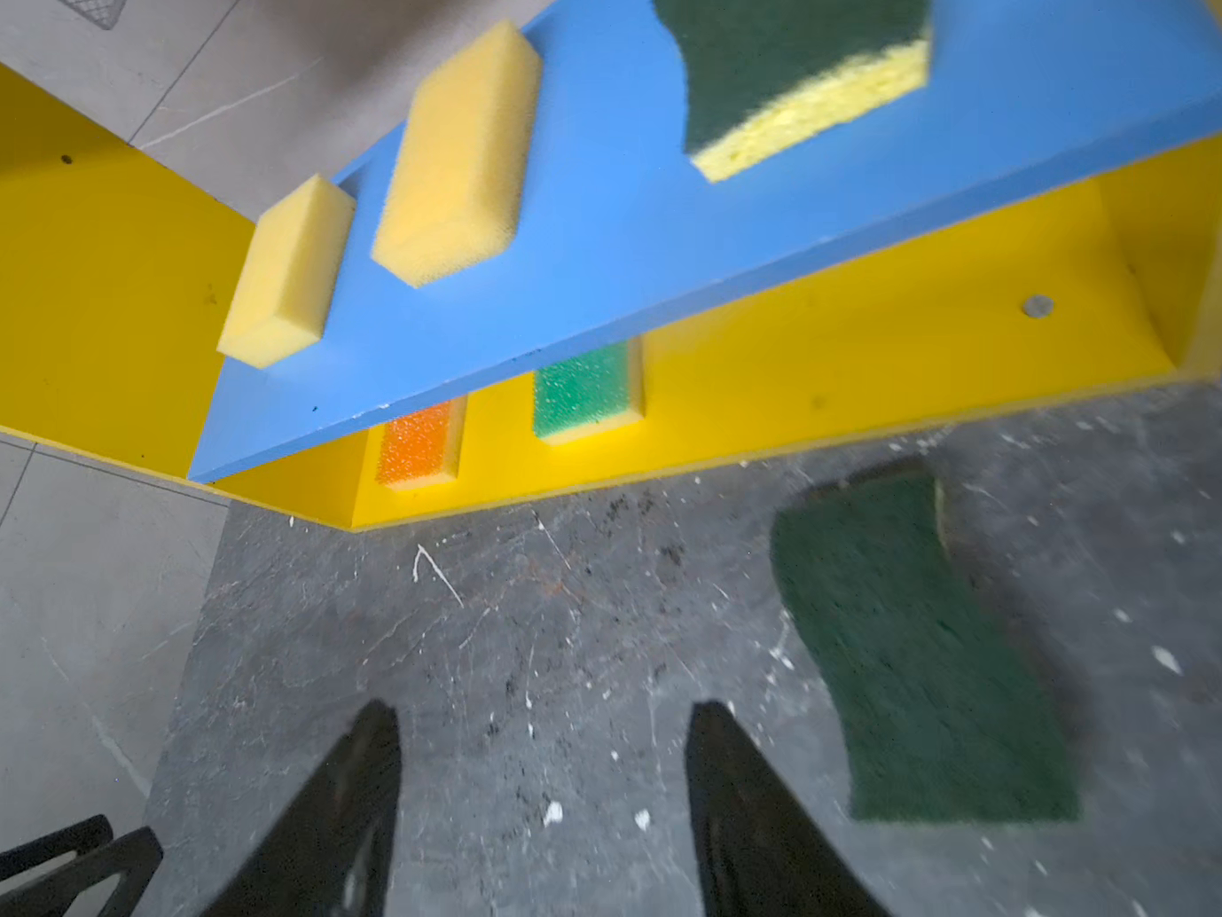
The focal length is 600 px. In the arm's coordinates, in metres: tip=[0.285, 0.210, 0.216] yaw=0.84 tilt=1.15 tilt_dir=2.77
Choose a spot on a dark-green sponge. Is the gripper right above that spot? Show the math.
Dark-green sponge: pixel (951, 730)
Going straight down, the gripper lands at: (853, 755)
Gap right in the image: about 0.034 m
Gap up in the image: about 0.006 m
Image right, in the arm's axes = (cos(yaw), sin(yaw)) = (cos(0.84), sin(0.84)) = (0.667, 0.745)
Image up, in the arm's axes = (-sin(yaw), cos(yaw)) = (-0.745, 0.667)
Move = gap right * image right + gap up * image up = 0.034 * (0.667, 0.745) + 0.006 * (-0.745, 0.667) = (0.018, 0.029) m
Goal = tip + move = (0.285, 0.210) + (0.018, 0.029) = (0.303, 0.239) m
Length of the move = sqrt(0.018^2 + 0.029^2) = 0.034 m
Lined up (within 0.02 m)? 0.034 >= 0.02, so no
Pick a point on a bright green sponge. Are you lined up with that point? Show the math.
Bright green sponge: pixel (591, 387)
Going straight down, the gripper lands at: (853, 755)
Gap right in the image: about -0.094 m
Gap up in the image: about 0.177 m
Image right, in the arm's axes = (cos(yaw), sin(yaw)) = (cos(0.84), sin(0.84)) = (0.667, 0.745)
Image up, in the arm's axes = (-sin(yaw), cos(yaw)) = (-0.745, 0.667)
Move = gap right * image right + gap up * image up = -0.094 * (0.667, 0.745) + 0.177 * (-0.745, 0.667) = (-0.195, 0.048) m
Goal = tip + move = (0.285, 0.210) + (-0.195, 0.048) = (0.090, 0.258) m
Length of the move = sqrt((-0.195)^2 + 0.048^2) = 0.201 m
Lined up (within 0.02 m)? 0.201 >= 0.02, so no
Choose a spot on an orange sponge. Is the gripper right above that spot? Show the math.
Orange sponge: pixel (419, 442)
Going straight down, the gripper lands at: (853, 755)
Gap right in the image: about -0.249 m
Gap up in the image: about 0.195 m
Image right, in the arm's axes = (cos(yaw), sin(yaw)) = (cos(0.84), sin(0.84)) = (0.667, 0.745)
Image up, in the arm's axes = (-sin(yaw), cos(yaw)) = (-0.745, 0.667)
Move = gap right * image right + gap up * image up = -0.249 * (0.667, 0.745) + 0.195 * (-0.745, 0.667) = (-0.311, -0.055) m
Goal = tip + move = (0.285, 0.210) + (-0.311, -0.055) = (-0.026, 0.155) m
Length of the move = sqrt((-0.311)^2 + (-0.055)^2) = 0.316 m
Lined up (within 0.02 m)? 0.316 >= 0.02, so no
